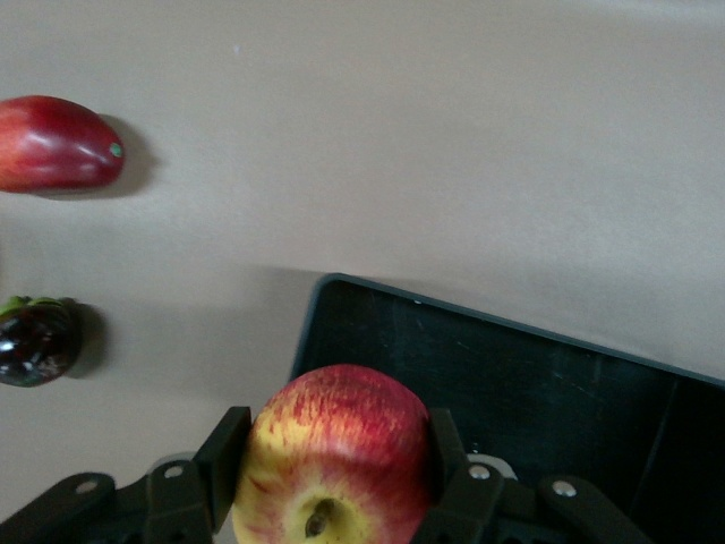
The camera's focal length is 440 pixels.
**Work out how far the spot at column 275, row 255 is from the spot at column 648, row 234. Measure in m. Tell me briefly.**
About 0.302 meters, straight-line.

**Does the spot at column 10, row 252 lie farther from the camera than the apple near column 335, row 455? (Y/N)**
Y.

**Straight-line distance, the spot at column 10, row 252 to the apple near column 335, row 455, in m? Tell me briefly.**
Just about 0.355 meters.

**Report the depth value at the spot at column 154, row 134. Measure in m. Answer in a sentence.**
Its depth is about 0.337 meters.

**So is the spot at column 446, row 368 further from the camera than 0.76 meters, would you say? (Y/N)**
N.

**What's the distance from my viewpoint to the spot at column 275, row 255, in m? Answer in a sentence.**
That's 0.349 meters.

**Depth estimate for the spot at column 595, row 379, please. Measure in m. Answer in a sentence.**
The camera is 0.365 meters from the spot at column 595, row 379.

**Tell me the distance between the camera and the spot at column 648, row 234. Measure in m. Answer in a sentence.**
It's about 0.355 meters away.

